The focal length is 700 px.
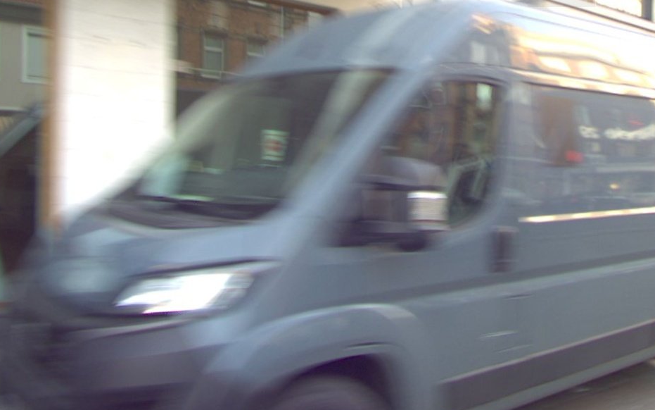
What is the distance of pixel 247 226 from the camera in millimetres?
2755

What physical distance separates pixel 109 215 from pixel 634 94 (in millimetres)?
3064

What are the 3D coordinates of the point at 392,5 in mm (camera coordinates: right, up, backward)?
(368, 1069, -3842)

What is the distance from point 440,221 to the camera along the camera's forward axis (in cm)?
292

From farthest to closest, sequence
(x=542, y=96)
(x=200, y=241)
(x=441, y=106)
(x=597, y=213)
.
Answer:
(x=597, y=213), (x=542, y=96), (x=441, y=106), (x=200, y=241)

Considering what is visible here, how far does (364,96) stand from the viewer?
310cm

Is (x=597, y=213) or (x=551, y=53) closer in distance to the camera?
(x=551, y=53)

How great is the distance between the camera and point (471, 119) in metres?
3.64

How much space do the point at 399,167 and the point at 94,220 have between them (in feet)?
5.03

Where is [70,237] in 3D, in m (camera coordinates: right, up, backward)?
(-1.19, -0.14, -3.33)

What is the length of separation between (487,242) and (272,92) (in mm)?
1372

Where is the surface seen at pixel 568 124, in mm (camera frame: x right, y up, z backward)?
(1308, 421, -3700)

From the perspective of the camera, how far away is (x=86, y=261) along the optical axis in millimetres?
2997

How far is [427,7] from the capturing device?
3.52 metres

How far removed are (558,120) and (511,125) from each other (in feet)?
1.51

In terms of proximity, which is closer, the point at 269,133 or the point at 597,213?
the point at 269,133

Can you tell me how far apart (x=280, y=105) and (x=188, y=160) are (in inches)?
24.8

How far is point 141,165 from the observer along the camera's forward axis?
420 centimetres

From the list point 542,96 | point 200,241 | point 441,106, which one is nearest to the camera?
point 200,241

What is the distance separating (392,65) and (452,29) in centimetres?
36

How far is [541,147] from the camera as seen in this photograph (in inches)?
139

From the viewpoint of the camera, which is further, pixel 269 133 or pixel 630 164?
pixel 630 164

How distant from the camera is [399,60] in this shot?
318cm
